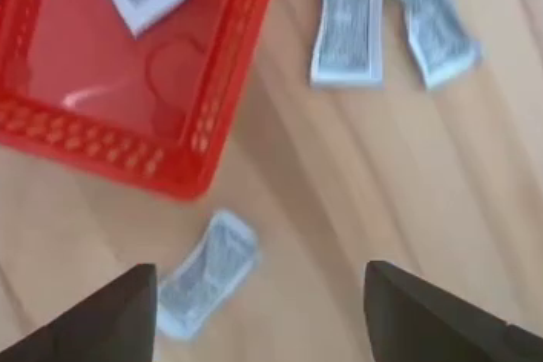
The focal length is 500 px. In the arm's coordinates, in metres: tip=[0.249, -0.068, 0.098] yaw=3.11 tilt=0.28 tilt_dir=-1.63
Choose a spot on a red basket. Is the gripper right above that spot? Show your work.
Red basket: at (9, 59)
Where the gripper would land: (243, 221)
Error right in the picture ≈ -0.097 m
Error up in the picture ≈ 0.069 m
Picture right, in the arm's axes = (cos(yaw), sin(yaw)) = (cos(3.11), sin(3.11)) = (-1.000, 0.032)
Picture up, in the arm's axes = (-sin(yaw), cos(yaw)) = (-0.032, -1.000)
Move = error right · picture right + error up · picture up = -0.097 · (-1.000, 0.032) + 0.069 · (-0.032, -1.000) = (0.095, -0.072) m
Goal = tip + move = (0.249, -0.068) + (0.095, -0.072) = (0.344, -0.140) m
Distance to move = √(0.095² + (-0.072)²) = 0.119 m
Lined up (within 0.02 m)? 0.119 ≥ 0.02, so no
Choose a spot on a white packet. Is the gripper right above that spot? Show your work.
White packet: at (213, 270)
Where the gripper would land: (243, 221)
Error right in the picture ≈ -0.012 m
Error up in the picture ≈ -0.021 m
Picture right, in the arm's axes = (cos(yaw), sin(yaw)) = (cos(3.11), sin(3.11)) = (-1.000, 0.032)
Picture up, in the arm's axes = (-sin(yaw), cos(yaw)) = (-0.032, -1.000)
Move = error right · picture right + error up · picture up = -0.012 · (-1.000, 0.032) + (-0.021) · (-0.032, -1.000) = (0.013, 0.021) m
Goal = tip + move = (0.249, -0.068) + (0.013, 0.021) = (0.262, -0.047) m
Distance to move = √(0.013² + 0.021²) = 0.025 m
Lined up (within 0.02 m)? 0.025 ≥ 0.02, so no
